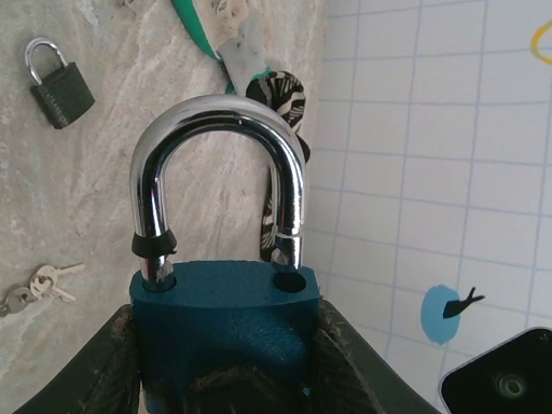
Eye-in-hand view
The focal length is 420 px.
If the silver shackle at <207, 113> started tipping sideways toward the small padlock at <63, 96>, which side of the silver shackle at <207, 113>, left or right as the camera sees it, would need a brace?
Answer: left
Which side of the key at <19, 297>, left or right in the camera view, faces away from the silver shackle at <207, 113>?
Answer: left
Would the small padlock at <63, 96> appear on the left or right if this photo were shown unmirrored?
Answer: left
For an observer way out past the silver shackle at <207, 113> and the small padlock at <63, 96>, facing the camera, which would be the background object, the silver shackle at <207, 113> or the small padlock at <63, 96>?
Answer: the silver shackle
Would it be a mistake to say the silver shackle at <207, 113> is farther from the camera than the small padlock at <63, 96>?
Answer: yes
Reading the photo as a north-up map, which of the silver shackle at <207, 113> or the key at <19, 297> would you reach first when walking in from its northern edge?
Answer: the silver shackle
